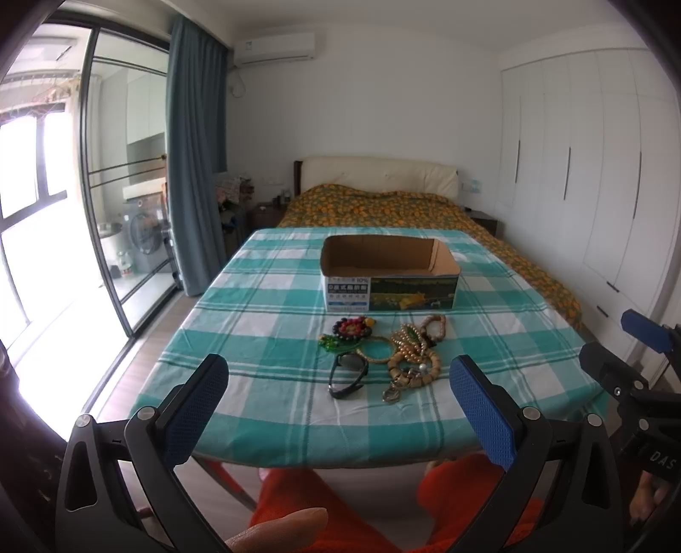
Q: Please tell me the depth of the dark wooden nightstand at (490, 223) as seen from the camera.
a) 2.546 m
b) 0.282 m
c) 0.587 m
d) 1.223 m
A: a)
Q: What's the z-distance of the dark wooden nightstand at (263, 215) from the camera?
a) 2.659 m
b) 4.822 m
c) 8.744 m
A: a)
